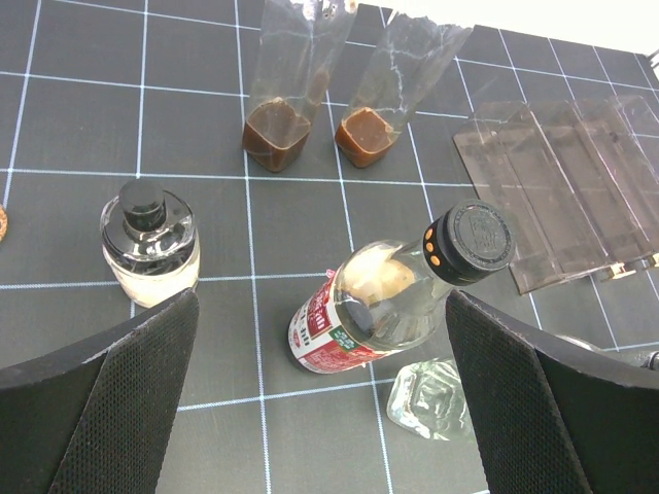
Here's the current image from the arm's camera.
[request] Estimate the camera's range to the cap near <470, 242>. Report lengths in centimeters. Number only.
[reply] 15.5
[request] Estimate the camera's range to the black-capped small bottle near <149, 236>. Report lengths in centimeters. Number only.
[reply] 25.0
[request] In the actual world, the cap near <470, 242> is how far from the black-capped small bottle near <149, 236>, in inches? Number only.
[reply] 7.5
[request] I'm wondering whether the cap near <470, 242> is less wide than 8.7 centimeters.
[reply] yes
